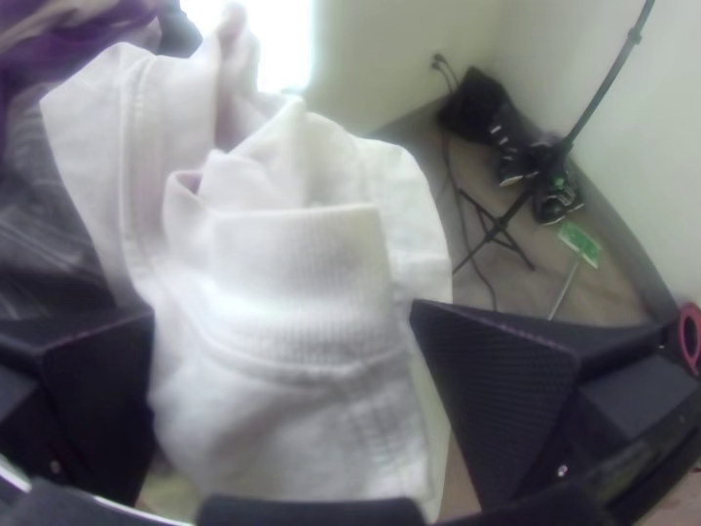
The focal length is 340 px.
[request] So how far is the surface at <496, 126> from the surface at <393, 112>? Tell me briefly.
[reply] Looks like 50.5cm.
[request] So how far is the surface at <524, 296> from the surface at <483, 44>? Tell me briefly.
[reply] Looks like 104.7cm.
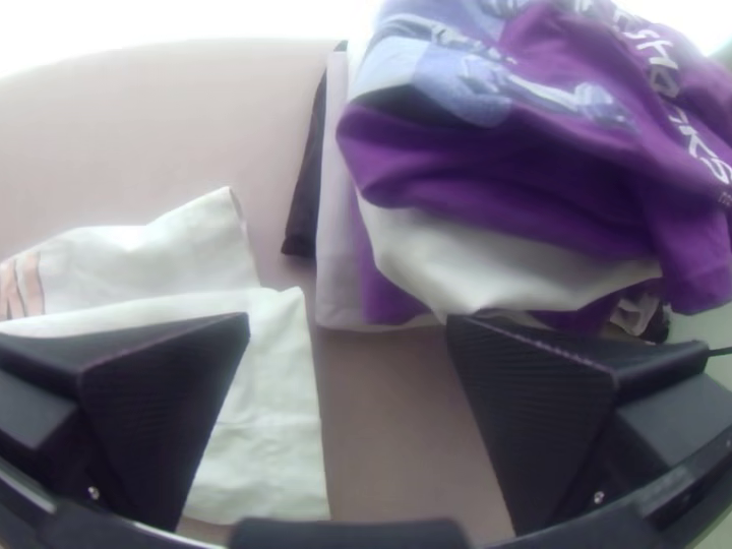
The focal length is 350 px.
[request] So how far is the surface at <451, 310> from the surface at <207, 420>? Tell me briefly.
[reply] Looks like 8.1cm.
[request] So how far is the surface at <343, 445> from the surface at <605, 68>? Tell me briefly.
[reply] Looks like 24.5cm.
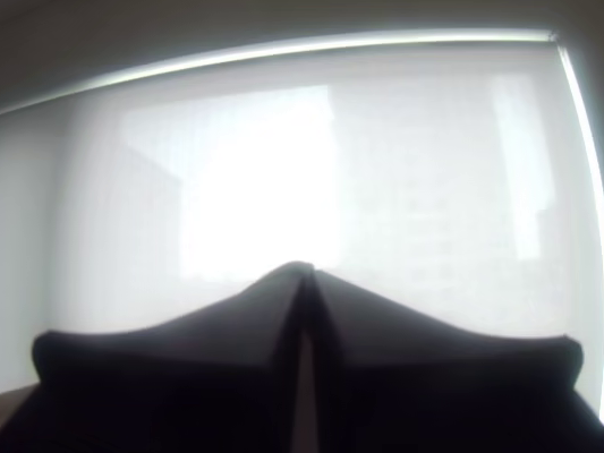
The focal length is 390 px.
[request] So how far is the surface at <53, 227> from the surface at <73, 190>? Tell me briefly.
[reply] Looks like 11.6cm.
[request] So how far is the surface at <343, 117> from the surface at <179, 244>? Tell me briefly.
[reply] Looks like 44.3cm.
